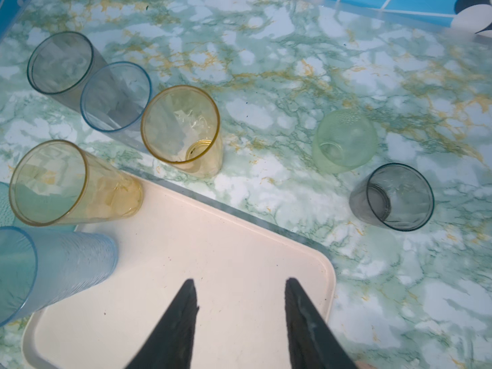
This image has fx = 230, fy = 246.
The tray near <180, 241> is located 10 inches from the end effector's fingertips.
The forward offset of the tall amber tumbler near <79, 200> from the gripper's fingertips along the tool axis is 5 inches.
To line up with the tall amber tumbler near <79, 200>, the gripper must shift left.
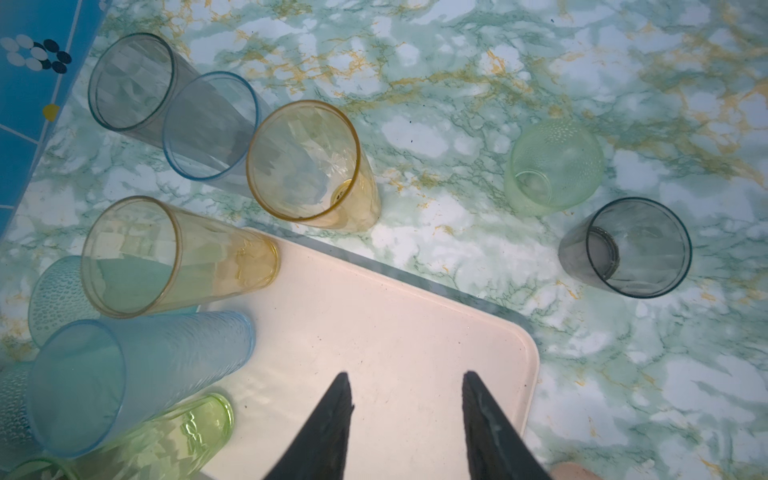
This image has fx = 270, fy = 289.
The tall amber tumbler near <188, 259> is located 7 inches from the end effector's fingertips.
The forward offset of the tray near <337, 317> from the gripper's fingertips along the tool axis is 7 inches.
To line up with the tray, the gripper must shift left.
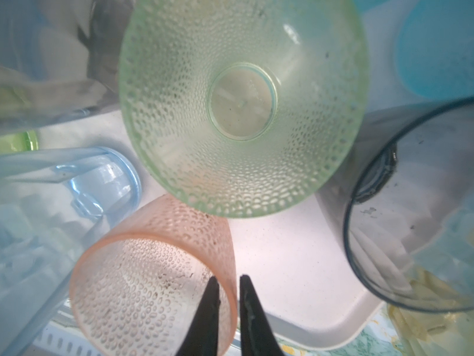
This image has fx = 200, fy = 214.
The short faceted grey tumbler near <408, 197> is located 6 inches from the end effector's fingertips.
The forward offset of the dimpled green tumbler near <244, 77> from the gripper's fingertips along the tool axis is 3 inches.
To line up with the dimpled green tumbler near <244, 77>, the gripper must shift right.
